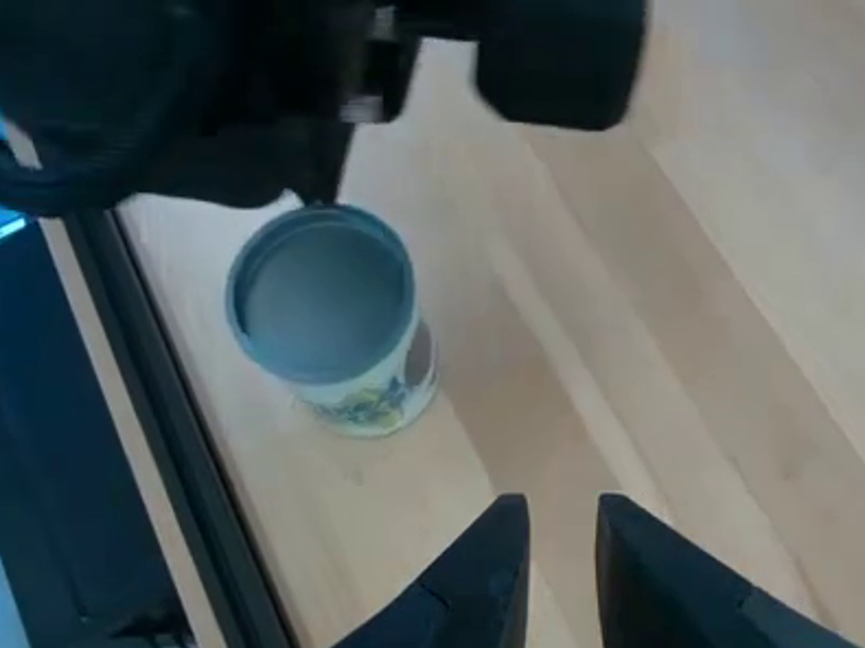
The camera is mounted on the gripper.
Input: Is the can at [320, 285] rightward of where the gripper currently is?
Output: nope
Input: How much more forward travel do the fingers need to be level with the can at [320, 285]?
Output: 5.4 inches
